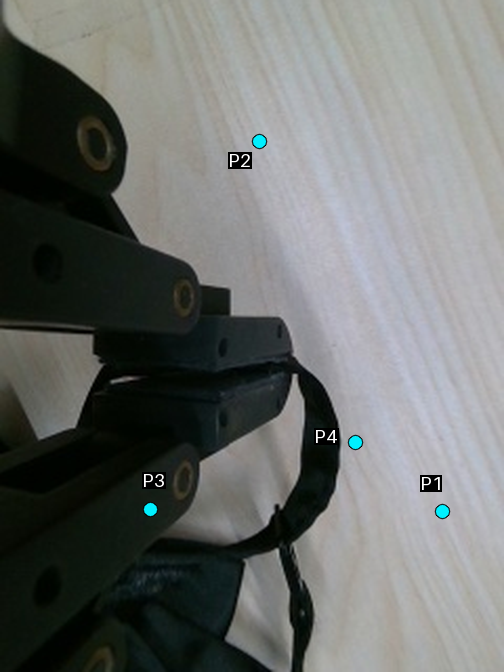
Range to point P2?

143 mm

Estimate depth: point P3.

68 mm

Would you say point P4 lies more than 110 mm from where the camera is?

Yes

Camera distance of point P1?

150 mm

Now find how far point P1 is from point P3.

117 mm

